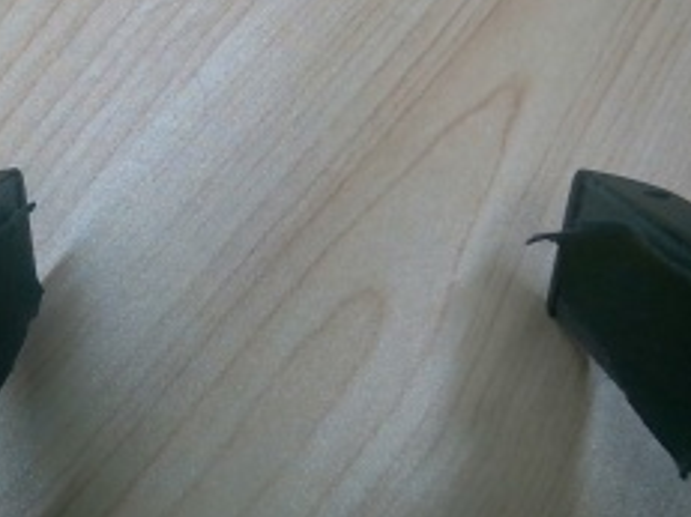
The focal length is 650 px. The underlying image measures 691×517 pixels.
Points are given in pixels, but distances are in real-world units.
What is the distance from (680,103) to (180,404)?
103 millimetres

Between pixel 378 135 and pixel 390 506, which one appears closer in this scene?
pixel 390 506

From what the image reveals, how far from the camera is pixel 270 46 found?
119mm

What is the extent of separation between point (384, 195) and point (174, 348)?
43 millimetres

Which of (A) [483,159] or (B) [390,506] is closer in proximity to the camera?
(B) [390,506]

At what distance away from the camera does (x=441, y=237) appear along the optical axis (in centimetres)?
11.0

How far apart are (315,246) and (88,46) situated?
0.188 feet

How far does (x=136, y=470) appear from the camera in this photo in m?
0.090

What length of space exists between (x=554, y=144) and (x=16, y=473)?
4.00 inches

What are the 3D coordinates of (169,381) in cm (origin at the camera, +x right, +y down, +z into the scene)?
(-2.6, 1.8, 9.5)

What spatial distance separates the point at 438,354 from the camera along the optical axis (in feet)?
0.337

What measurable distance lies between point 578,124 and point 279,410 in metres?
0.073

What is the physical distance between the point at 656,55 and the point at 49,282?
0.117 meters

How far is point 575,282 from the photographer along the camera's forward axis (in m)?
0.090

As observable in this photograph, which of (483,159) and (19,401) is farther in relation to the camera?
(483,159)

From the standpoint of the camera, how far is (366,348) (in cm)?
10.1

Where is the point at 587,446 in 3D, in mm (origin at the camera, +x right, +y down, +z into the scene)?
(34, 27, 101)

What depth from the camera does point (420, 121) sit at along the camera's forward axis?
0.384 ft

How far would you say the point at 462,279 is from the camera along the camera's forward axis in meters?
0.108

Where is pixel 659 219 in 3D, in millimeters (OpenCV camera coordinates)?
(35, -5, 79)

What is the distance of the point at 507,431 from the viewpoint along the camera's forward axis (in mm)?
100
